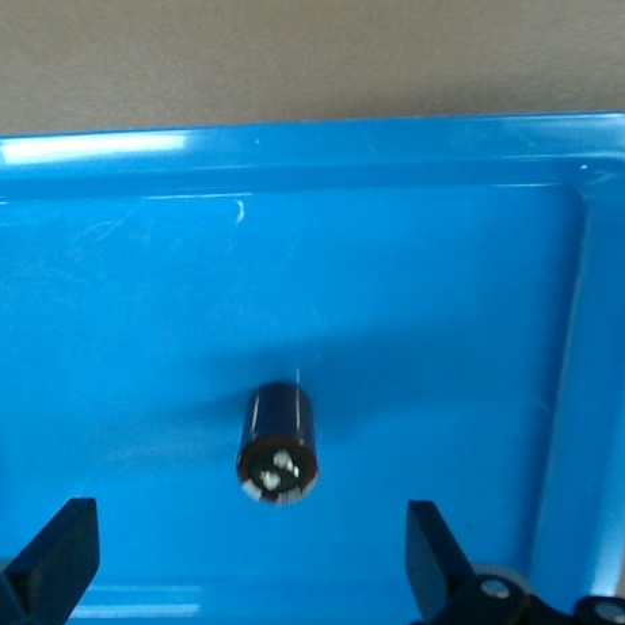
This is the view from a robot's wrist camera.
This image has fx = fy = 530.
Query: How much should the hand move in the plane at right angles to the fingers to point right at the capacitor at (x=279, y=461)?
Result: Go 0.8 centimetres to the right and 1.2 centimetres up.
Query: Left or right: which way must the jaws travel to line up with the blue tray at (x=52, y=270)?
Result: left
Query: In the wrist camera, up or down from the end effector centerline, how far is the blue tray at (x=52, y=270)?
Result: It's 8.2 centimetres up.
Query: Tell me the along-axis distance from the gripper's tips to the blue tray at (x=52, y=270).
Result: That'd be 5.8 centimetres.
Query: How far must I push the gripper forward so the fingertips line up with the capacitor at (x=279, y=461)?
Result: Around 2.8 centimetres to go.
